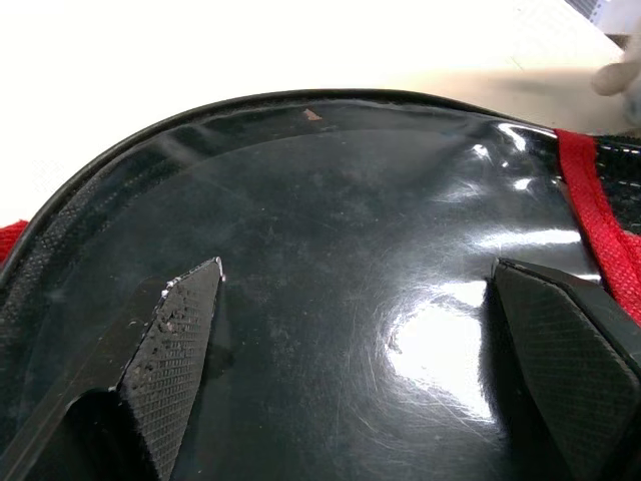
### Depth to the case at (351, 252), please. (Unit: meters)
Approximately 0.11 m.

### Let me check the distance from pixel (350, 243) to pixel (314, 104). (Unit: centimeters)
Around 6 cm.

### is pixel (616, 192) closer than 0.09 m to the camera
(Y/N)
N

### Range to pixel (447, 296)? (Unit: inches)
That's 4 in.

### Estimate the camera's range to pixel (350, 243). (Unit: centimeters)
11 cm.

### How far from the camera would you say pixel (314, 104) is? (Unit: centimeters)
14 cm or so.

